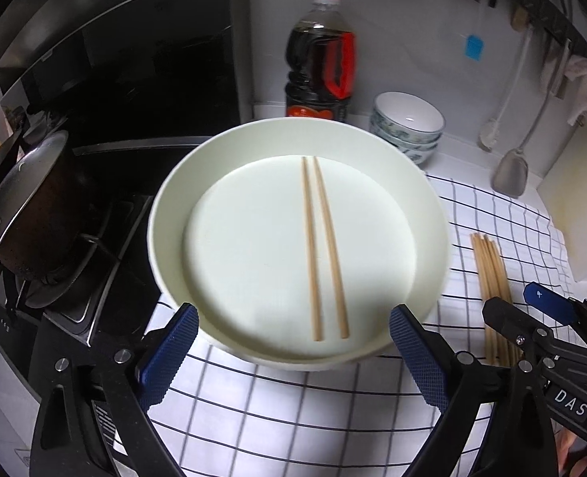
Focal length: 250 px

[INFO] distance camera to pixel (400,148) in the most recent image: 31.6 centimeters
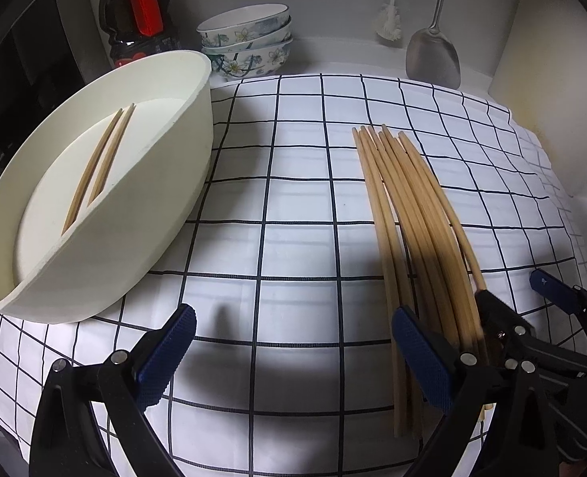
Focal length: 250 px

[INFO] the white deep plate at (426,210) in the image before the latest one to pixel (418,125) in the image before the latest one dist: 17.6 centimeters
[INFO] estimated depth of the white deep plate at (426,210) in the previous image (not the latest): 24.0 centimeters
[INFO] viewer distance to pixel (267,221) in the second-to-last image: 26.9 centimeters
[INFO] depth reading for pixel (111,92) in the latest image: 20.1 centimeters
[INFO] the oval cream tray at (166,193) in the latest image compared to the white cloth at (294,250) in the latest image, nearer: the oval cream tray
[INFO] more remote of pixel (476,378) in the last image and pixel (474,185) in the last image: pixel (474,185) in the last image
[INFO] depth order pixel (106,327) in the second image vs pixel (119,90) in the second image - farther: pixel (119,90) in the second image
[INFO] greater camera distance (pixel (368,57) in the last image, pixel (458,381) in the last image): pixel (368,57) in the last image
